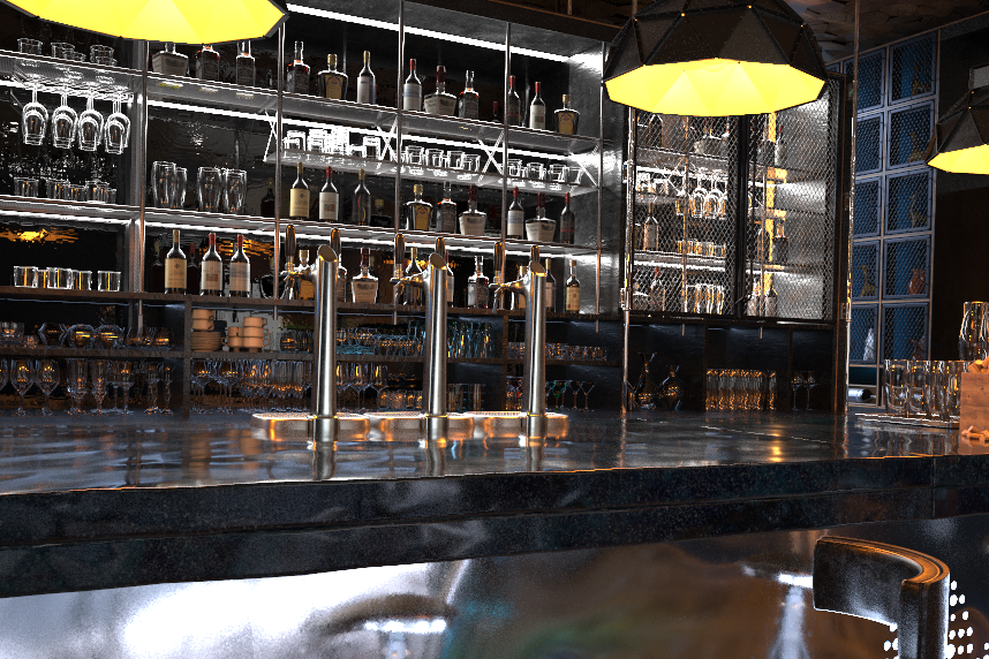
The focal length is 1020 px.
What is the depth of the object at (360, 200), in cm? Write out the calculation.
Opposite edges: (363, 168), (359, 225)
Actual size ≈ 27.5 cm
Size in pixels = √((363 - 359)² + (225 - 168)²) = 57 px
Depth = focal length · actual size / size in pixels = 1020 · 27.5 / 57 = 492.1 cm
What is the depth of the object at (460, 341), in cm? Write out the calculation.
Opposite edges: (460, 321), (460, 357)
Actual size ≈ 17.6 cm
Size in pixels = 357 - 321 = 36 px
Depth = focal length · actual size / size in pixels = 1020 · 17.6 / 36 = 498.7 cm
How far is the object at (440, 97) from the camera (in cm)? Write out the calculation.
Opposite edges: (443, 66), (436, 116)
Actual size ≈ 25.6 cm
Size in pixels = √((443 - 436)² + (116 - 66)²) = 50 px
Depth = focal length · actual size / size in pixels = 1020 · 25.6 / 50 = 522.2 cm
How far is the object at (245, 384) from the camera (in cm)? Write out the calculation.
Opposite edges: (248, 360), (244, 404)
Actual size ≈ 20.5 cm
Size in pixels = √((248 - 244)² + (404 - 360)²) = 44 px
Depth = focal length · actual size / size in pixels = 1020 · 20.5 / 44 = 475.2 cm
